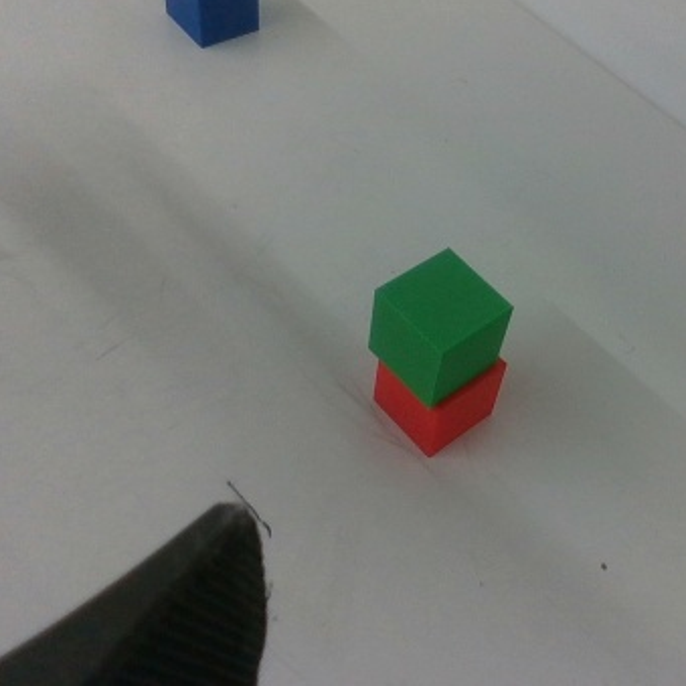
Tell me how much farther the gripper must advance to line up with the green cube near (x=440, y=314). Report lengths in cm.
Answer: 32.4 centimeters
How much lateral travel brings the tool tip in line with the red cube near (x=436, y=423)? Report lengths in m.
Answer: left: 0.031 meters
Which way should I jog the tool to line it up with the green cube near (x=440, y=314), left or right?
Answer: left
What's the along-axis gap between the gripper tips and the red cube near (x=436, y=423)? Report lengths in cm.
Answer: 33.8 centimeters
